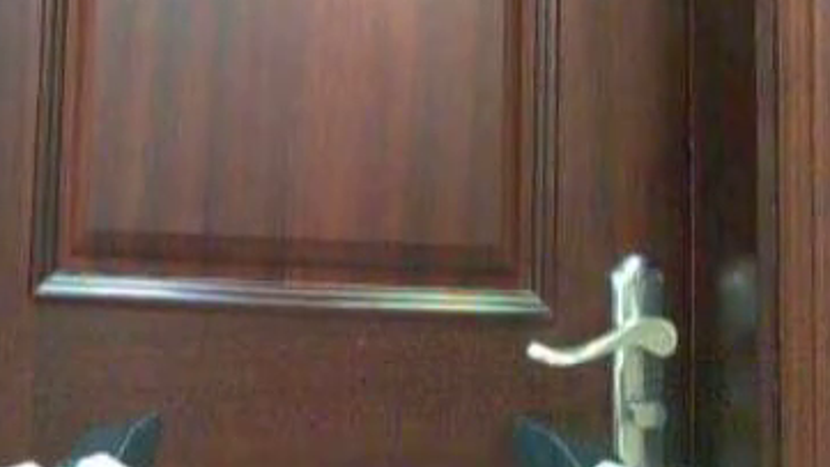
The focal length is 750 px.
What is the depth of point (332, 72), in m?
0.638
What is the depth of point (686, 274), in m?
0.617
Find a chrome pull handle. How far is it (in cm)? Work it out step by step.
Pixel: (651, 334)
Endpoints: (527, 351), (677, 334)
Size in pixels = sqrt((677 - 527)^2 + (351 - 334)^2) = 151 px
Real size ≈ 11.8 cm
Depth = focal length * real size / size in pixels = 750 * 11.8 / 151 = 58.6 cm
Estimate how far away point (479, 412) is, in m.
0.622
